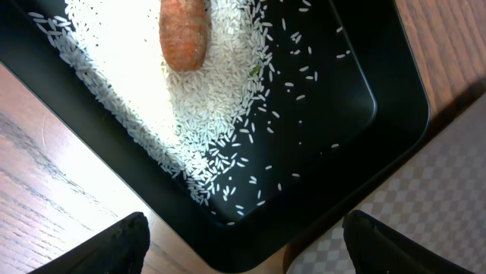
Query: Which is closest to the gripper fingers — the shallow black rectangular tray at pixel (383, 109) or the carrot at pixel (183, 31)?
Options: the carrot | the shallow black rectangular tray
Result: the carrot
